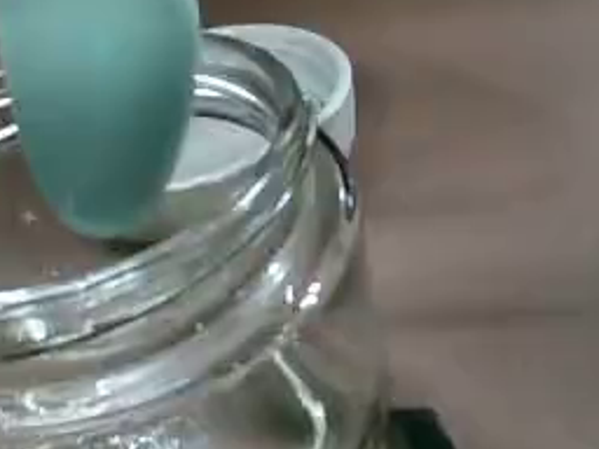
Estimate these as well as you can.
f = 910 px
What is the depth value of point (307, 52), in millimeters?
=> Maybe 257 millimeters.
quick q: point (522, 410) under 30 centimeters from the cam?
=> yes
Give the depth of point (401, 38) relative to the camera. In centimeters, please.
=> Point (401, 38) sits about 29.6 centimeters away.
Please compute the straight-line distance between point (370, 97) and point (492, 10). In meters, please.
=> I get 0.062 meters.
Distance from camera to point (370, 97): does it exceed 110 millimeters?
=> yes
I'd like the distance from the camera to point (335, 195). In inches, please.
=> It's 5.4 inches away.
